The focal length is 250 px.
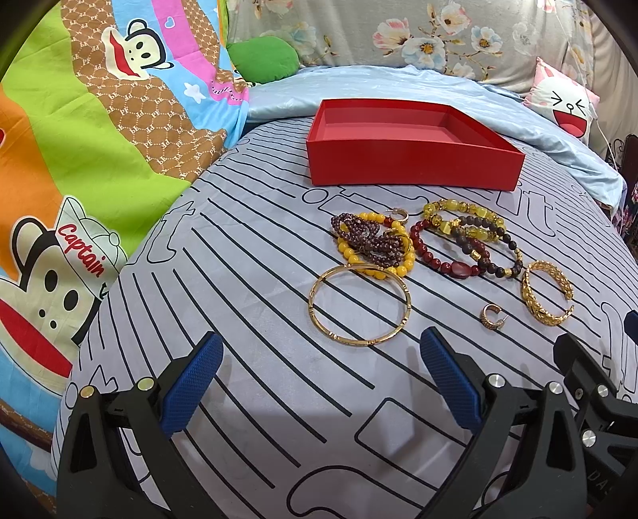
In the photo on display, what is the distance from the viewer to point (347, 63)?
0.902 m

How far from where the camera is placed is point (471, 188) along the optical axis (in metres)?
0.224

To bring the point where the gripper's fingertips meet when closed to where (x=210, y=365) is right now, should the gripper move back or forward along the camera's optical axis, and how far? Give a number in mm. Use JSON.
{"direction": "back", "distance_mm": 31}

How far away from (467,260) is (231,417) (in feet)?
0.623

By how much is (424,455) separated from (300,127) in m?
0.476

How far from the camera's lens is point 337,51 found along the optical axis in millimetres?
853

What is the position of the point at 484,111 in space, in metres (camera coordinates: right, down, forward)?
(0.387, -0.347, 0.400)

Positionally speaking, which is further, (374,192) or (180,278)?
(374,192)

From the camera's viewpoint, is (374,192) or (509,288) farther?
(374,192)

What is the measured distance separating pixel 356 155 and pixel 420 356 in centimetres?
17.8

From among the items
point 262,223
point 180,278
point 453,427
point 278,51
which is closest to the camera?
point 453,427

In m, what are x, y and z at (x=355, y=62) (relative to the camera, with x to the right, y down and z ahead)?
(0.174, -0.950, 0.891)

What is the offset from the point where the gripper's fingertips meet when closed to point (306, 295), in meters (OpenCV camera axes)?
(-0.008, -0.012, 0.027)

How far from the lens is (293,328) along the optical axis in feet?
0.467

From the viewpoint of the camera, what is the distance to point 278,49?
78.3 cm

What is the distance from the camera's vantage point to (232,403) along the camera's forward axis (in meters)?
0.112

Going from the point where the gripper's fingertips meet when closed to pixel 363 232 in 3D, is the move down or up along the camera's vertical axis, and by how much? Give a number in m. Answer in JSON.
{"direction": "up", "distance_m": 0.056}

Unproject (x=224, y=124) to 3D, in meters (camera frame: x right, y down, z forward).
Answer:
(-0.186, -0.264, 0.402)

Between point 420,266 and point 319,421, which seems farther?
point 420,266

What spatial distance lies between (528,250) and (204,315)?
27.1 centimetres

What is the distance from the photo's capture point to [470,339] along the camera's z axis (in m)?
0.122

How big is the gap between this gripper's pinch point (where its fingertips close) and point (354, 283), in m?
0.043

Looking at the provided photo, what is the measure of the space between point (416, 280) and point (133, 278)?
23.9 cm

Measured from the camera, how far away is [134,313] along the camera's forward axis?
0.154 metres

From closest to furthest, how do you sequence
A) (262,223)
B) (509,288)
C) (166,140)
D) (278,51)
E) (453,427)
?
(453,427) < (509,288) < (262,223) < (166,140) < (278,51)

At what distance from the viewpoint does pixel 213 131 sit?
15.24 inches

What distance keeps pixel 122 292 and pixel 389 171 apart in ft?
0.917
